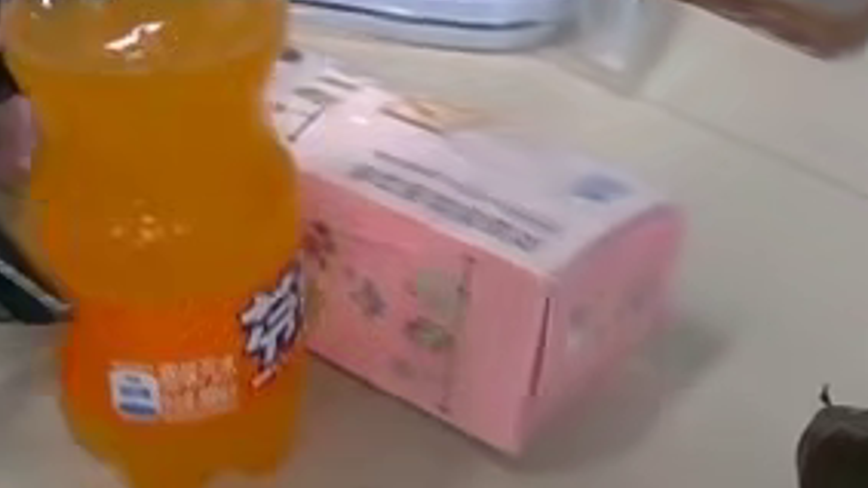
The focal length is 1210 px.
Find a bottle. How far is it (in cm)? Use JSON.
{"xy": [142, 7], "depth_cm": 22.2}
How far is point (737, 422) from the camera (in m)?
0.29
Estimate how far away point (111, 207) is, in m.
0.24
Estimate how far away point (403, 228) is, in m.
0.28
